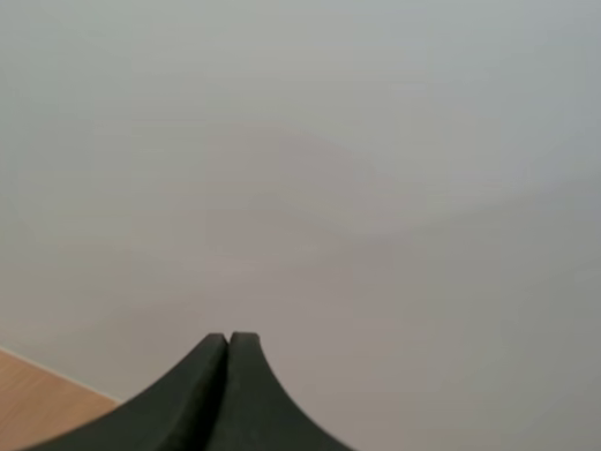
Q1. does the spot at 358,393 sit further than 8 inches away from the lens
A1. yes

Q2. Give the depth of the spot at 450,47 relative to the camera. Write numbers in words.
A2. twelve inches

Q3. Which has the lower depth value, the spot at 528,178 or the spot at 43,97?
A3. the spot at 528,178

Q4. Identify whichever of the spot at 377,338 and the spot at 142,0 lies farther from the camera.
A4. the spot at 377,338

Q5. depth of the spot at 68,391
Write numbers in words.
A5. twenty inches

